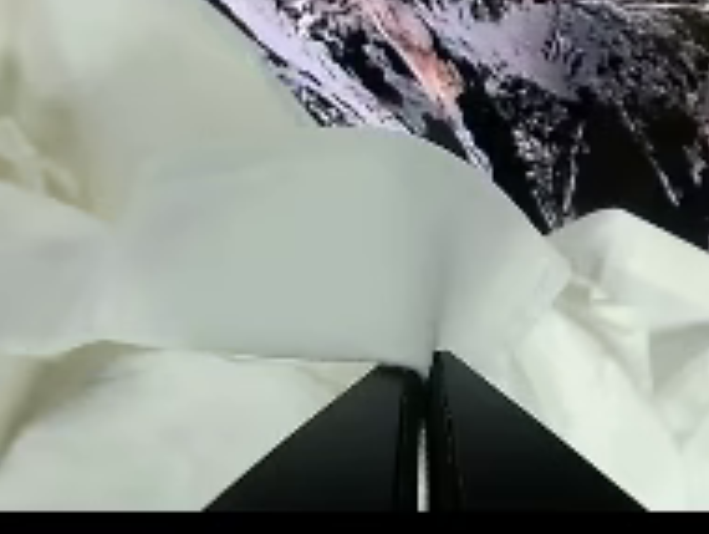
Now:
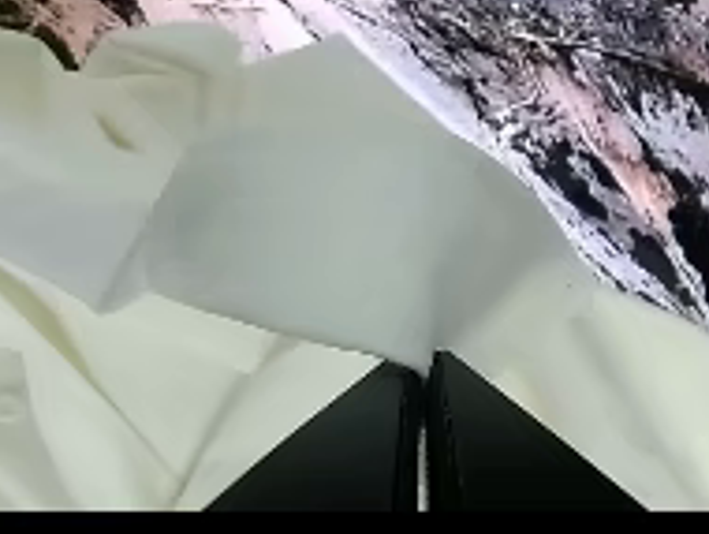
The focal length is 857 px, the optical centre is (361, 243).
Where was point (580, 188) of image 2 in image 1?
[376, 76]
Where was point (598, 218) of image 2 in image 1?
[394, 104]
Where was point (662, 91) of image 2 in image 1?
out of view
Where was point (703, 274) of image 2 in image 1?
[490, 156]
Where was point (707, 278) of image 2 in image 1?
[493, 159]
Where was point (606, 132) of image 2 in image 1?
[398, 22]
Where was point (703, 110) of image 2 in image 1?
[485, 1]
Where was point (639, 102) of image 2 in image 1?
out of view
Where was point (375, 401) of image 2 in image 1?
on the gripper
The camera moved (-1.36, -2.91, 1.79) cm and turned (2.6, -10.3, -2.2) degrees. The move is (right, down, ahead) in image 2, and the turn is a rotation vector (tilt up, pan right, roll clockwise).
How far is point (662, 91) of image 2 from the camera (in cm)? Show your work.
Same point in image 1: out of view, so can't triangulate
Depth ≈ 33.4 cm
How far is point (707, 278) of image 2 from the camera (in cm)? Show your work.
Same point in image 1: (493, 159)
Lens distortion: small
With the camera's turn undone = (493, 159) rotated by (-2.6, 10.3, 2.2) degrees = (659, 204)
Shift in y = 204 − 278 = -74 px
Pixels from centre = 204 − 243 = -39 px
Depth = (focal length × move down − pixels from centre × move ahead) ÷ shift = (857 × (-2.91) − (-39) × 1.79) ÷ (-74) = (-2493.87 − (-69.81)) ÷ (-74) = -2424.06 ÷ (-74) = 32.8 cm
